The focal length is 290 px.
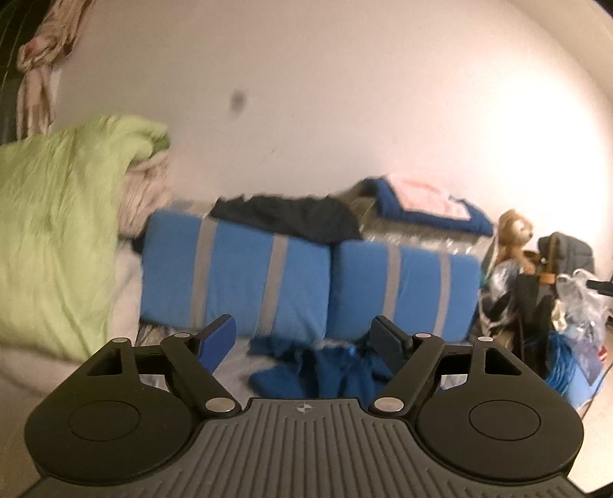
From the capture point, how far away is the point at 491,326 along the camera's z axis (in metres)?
0.835

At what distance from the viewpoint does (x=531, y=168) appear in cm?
108.1

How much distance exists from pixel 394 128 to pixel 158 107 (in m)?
0.925

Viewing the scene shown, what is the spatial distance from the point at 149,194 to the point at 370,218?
2.259 ft

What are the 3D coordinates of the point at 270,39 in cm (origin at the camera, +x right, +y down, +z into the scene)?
(-12.4, -82.3, 84.6)

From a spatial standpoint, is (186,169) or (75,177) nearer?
(75,177)

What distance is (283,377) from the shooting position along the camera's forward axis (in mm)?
629

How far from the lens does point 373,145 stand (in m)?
1.015

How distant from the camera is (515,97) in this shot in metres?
0.949

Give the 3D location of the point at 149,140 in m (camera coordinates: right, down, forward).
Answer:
(-0.450, -0.339, 0.696)

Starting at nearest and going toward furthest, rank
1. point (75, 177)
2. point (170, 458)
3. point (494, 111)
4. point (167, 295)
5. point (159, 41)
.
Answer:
point (170, 458), point (75, 177), point (167, 295), point (159, 41), point (494, 111)

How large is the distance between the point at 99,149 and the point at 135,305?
0.384 metres

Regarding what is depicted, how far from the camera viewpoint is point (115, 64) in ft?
2.587

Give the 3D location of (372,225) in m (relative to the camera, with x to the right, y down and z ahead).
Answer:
(0.230, -0.099, 0.920)

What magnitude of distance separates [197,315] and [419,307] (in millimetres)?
663

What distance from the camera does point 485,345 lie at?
0.083 m

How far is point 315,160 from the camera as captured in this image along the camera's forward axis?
1019 millimetres

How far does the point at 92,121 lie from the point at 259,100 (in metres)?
0.627

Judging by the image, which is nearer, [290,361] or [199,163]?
[290,361]

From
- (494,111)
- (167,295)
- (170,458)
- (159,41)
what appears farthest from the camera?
(494,111)

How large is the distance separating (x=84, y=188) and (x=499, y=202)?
5.083 ft

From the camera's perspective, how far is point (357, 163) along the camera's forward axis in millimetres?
1033

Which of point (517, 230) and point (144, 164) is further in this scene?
point (517, 230)
